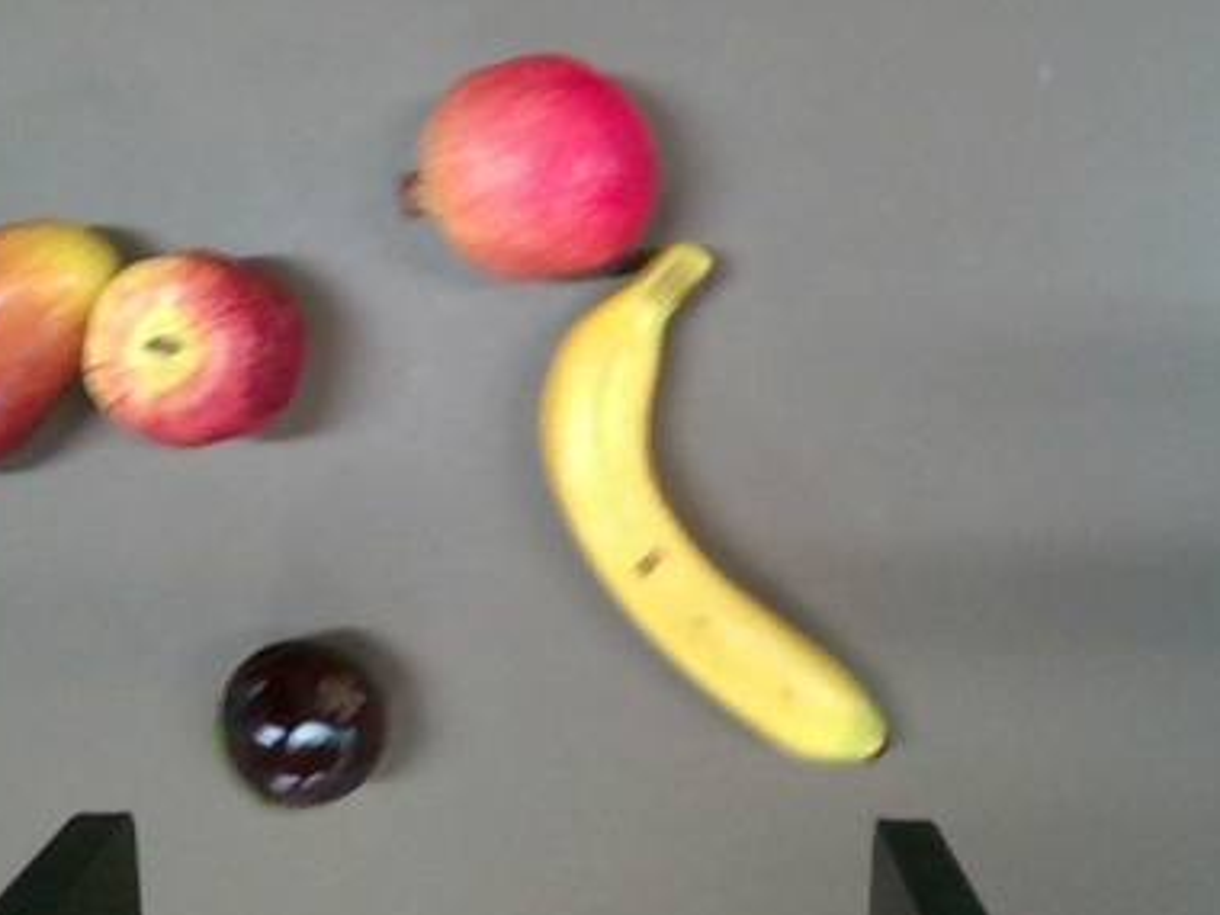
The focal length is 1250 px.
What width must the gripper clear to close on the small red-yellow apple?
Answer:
3 in
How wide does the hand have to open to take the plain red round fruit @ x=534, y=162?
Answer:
3 in
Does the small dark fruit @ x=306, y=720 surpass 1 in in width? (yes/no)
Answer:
yes
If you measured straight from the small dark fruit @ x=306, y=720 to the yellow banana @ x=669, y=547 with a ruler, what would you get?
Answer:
6 in
